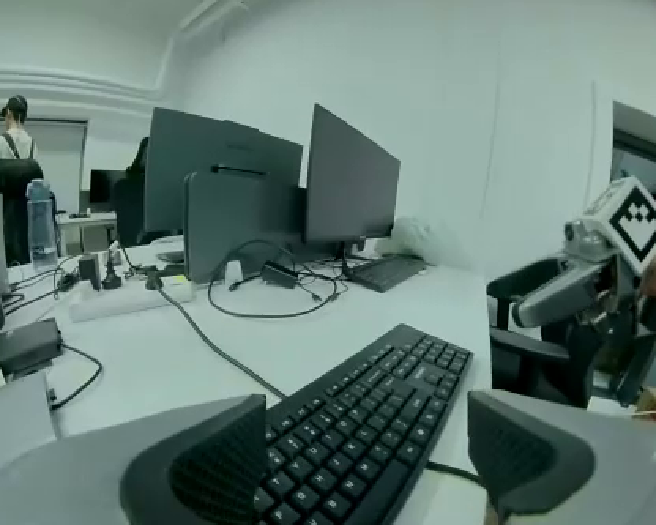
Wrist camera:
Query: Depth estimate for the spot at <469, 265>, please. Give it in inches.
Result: 43.2 in
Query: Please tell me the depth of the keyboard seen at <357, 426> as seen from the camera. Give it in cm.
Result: 18.7 cm
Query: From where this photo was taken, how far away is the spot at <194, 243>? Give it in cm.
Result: 49.8 cm
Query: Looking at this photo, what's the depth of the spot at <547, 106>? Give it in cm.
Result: 77.1 cm
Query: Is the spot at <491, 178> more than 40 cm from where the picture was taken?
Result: Yes
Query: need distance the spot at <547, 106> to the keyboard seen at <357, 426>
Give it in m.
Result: 1.533 m
